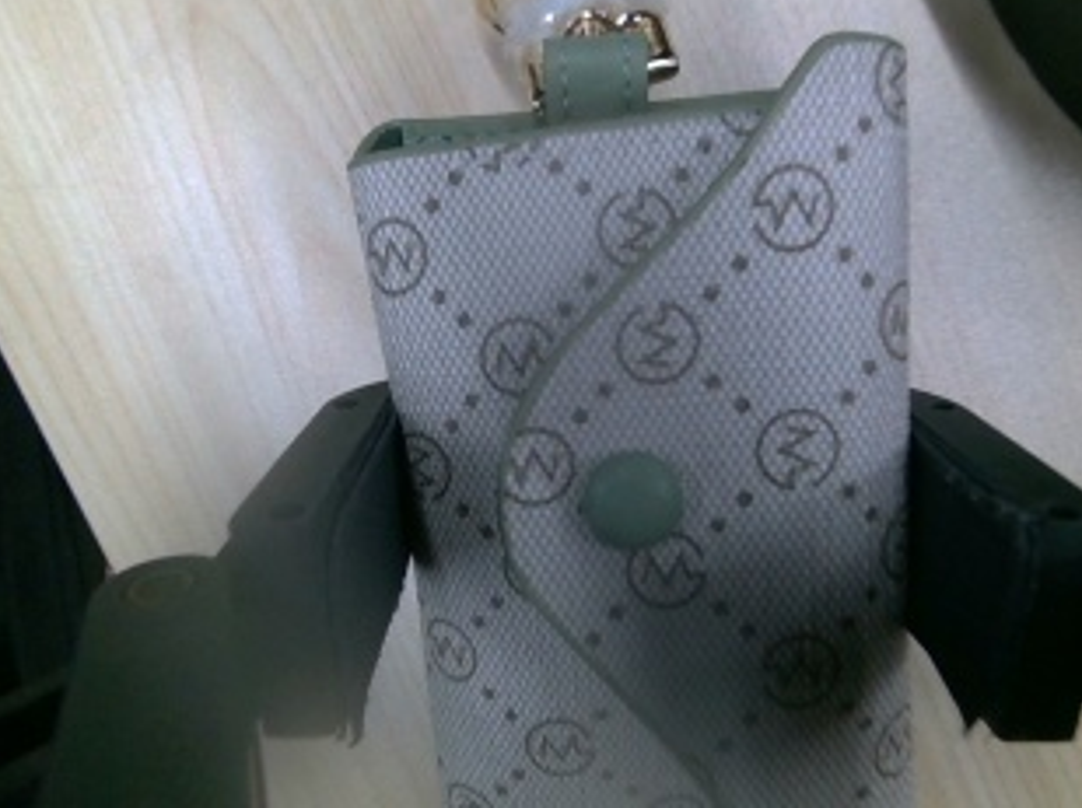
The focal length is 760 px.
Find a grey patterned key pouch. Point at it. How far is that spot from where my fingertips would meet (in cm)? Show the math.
Where the fingertips would meet: pixel (626, 431), depth ~ 11.2 cm
Grey patterned key pouch: pixel (635, 264), depth ~ 7.4 cm
Ahead = object depth - fingertip depth = 7.4 - 11.2 = -3.8 cm
Right of the fingertips ~ -0.2 cm
Down from the fingertips ~ -1.9 cm
Total distance = sqrt(ahead**2 + right**2 + down**2) = sqrt((-3.8)**2 + (-0.2)**2 + (-1.9)**2) = 4.3 cm
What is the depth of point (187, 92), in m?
0.134
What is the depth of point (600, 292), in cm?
7.6
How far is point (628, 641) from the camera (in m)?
0.081
